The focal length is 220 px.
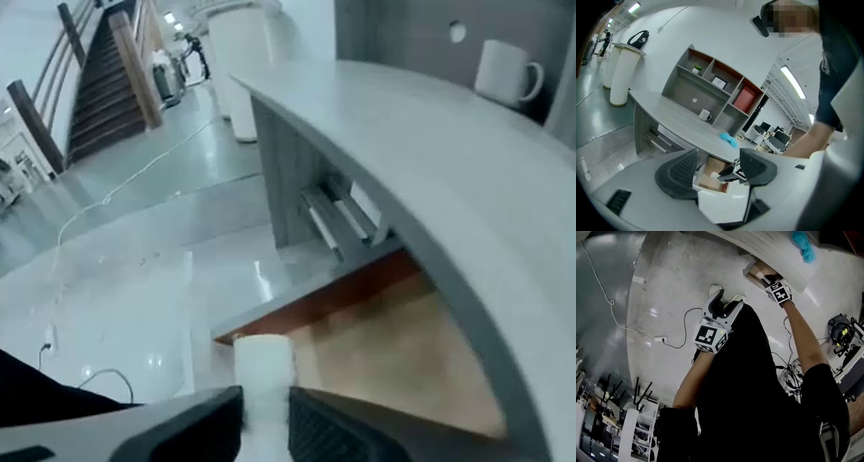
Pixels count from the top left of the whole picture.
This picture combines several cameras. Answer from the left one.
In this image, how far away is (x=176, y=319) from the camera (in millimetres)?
792

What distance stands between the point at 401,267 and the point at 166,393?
2.757 feet

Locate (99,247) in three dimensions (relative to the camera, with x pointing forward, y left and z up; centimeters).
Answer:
(91.8, 97.0, -4.3)

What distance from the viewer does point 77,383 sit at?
532 millimetres

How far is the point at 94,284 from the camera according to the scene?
0.927 metres

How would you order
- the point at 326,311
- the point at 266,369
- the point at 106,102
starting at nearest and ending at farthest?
the point at 266,369
the point at 326,311
the point at 106,102

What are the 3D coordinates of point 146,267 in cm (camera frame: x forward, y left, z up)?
(100.3, 73.6, -16.9)

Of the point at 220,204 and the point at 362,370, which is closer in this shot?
the point at 362,370

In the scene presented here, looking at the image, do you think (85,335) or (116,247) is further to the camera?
(116,247)

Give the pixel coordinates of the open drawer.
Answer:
(387, 347)

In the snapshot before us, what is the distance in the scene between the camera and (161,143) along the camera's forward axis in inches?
64.89

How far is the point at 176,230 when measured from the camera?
1056mm

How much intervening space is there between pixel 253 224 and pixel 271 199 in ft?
1.140

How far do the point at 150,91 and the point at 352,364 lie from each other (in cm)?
309.6

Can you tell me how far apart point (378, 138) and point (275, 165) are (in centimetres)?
73.1

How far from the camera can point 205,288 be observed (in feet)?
3.004

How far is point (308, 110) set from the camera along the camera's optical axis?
146 millimetres

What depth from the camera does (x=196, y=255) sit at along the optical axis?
107.0 cm
